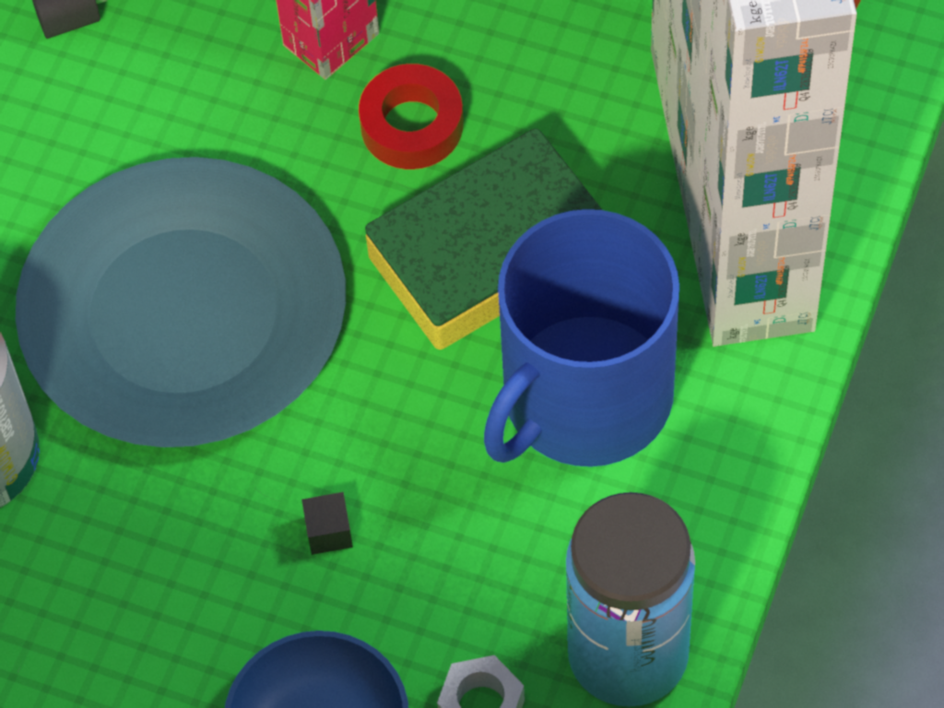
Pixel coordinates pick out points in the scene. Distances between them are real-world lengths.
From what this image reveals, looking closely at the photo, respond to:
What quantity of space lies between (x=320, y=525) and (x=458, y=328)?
0.455ft

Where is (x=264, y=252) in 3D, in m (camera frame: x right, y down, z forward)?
(-0.114, -0.056, 1.705)

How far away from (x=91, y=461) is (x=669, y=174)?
0.357 m

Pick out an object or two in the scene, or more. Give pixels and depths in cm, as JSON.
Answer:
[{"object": "jar", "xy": [629, 598], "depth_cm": 146.0}]

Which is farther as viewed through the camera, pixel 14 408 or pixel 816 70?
pixel 14 408

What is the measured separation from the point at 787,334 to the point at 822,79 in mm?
251

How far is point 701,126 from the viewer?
1.584 meters

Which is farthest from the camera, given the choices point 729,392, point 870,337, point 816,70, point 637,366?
point 870,337

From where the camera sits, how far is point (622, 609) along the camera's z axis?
1.470 meters

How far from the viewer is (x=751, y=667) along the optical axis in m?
2.369

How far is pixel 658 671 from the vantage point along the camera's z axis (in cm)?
154.0

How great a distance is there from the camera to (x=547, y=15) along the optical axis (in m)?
1.779

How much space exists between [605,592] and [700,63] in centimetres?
27.7

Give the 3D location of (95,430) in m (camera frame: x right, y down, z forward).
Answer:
(-0.200, 0.040, 1.645)

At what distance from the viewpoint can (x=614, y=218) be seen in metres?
1.584

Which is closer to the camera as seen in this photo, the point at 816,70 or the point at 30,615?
the point at 816,70

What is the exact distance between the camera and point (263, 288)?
1.697m

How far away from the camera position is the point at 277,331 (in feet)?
5.518
